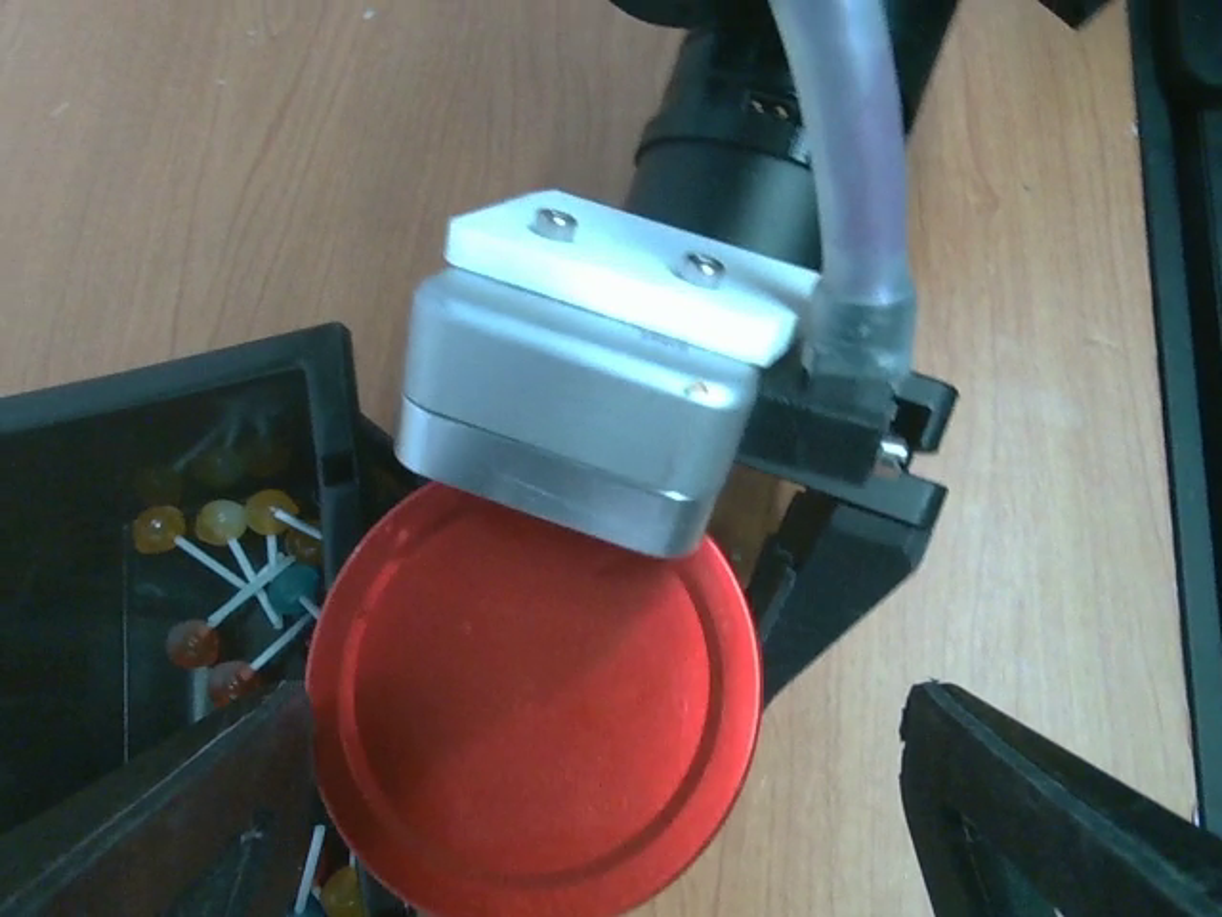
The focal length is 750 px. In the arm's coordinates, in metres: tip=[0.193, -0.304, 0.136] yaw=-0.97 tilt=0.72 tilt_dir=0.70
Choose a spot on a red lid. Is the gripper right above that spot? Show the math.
Red lid: pixel (537, 692)
Going straight down, the gripper lands at: (611, 730)
Offset right in the picture: about -0.010 m
Offset up in the picture: about 0.005 m
Picture right, in the arm's axes = (cos(yaw), sin(yaw)) = (cos(-0.97), sin(-0.97)) = (0.565, -0.825)
Picture up, in the arm's axes = (-sin(yaw), cos(yaw)) = (0.825, 0.565)
Move = offset right * picture right + offset up * picture up = -0.010 * (0.565, -0.825) + 0.005 * (0.825, 0.565) = (-0.002, 0.011) m
New position = tip + move = (0.193, -0.304) + (-0.002, 0.011) = (0.191, -0.293) m
Length of the move = sqrt((-0.002)^2 + 0.011^2) = 0.011 m
Lined up (within 0.02 m)? 0.011 < 0.02, so yes
